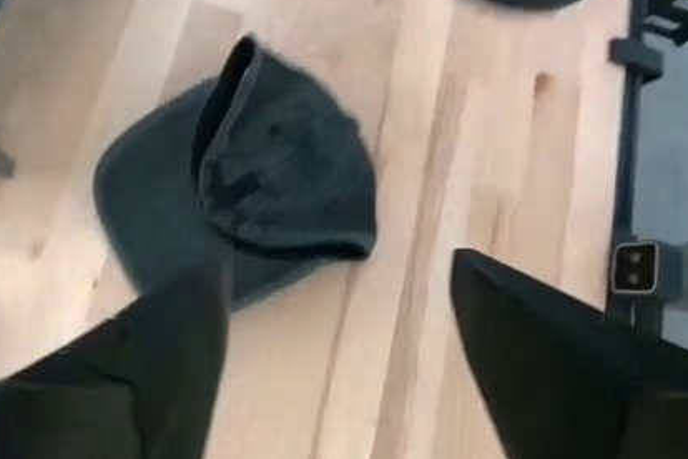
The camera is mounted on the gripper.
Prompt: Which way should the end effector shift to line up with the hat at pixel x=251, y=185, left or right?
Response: The hat at pixel x=251, y=185 lies to the gripper's left.

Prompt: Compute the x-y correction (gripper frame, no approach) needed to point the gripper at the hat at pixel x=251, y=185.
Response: The sideways and vertical offset from the gripper's axis to the hat at pixel x=251, y=185 is 41 mm to the left and 101 mm down.

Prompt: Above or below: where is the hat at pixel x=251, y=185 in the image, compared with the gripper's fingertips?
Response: The hat at pixel x=251, y=185 appears above the gripper's fingertips in the image.

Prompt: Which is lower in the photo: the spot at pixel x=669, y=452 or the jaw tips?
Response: The spot at pixel x=669, y=452 is lower in the photo.

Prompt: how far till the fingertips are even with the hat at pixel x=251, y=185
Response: In the gripper's forward direction, the gap from the tips to the hat at pixel x=251, y=185 measures 307 mm.

